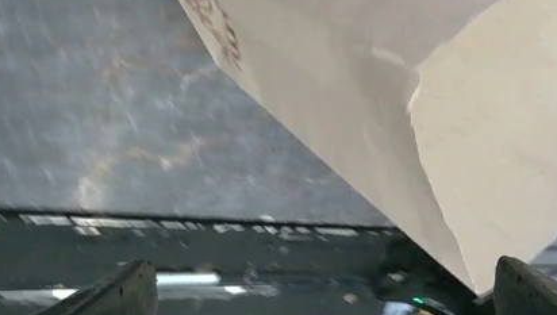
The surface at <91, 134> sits 41 centimetres from the camera.
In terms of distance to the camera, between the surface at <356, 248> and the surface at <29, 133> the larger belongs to the surface at <356, 248>.
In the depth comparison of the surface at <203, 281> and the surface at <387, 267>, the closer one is the surface at <203, 281>.
